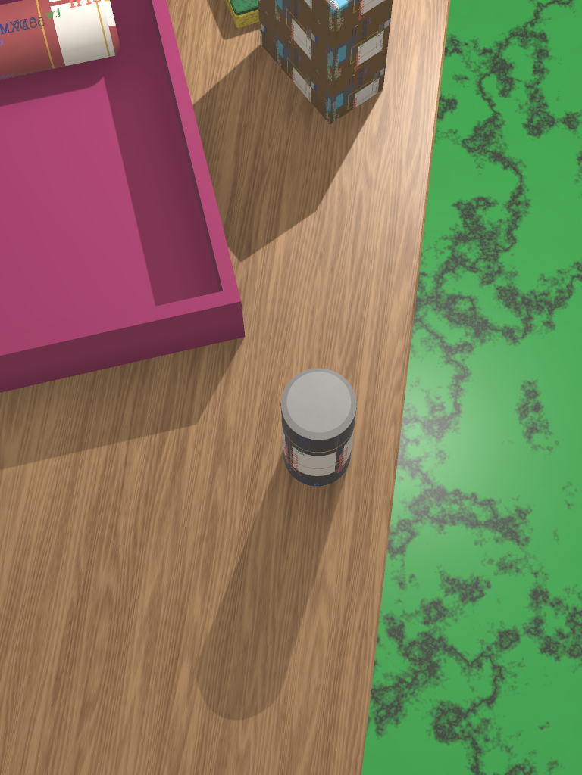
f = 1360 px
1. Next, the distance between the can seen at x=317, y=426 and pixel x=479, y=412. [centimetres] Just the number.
97.4
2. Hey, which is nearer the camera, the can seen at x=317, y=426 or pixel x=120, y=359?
can seen at x=317, y=426
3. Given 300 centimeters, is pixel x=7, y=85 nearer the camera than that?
Yes
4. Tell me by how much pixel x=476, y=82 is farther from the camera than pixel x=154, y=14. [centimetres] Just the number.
91.5
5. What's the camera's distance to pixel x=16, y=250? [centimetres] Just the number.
113.0
